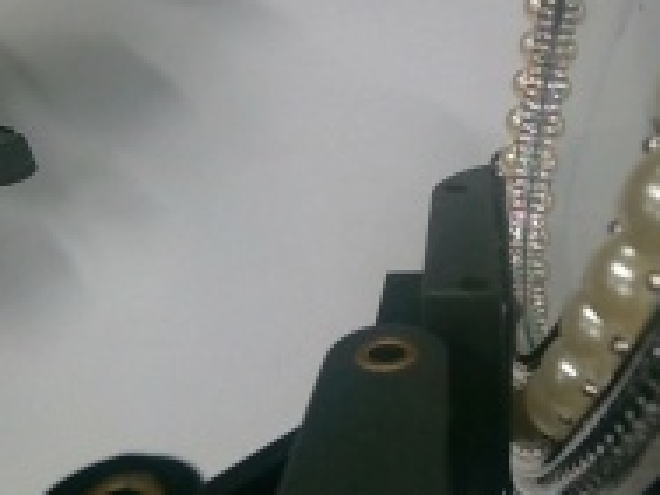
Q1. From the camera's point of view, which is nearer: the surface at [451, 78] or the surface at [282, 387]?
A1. surface at [282, 387]

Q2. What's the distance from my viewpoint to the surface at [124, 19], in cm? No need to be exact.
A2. 29

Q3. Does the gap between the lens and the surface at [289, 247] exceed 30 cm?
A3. no

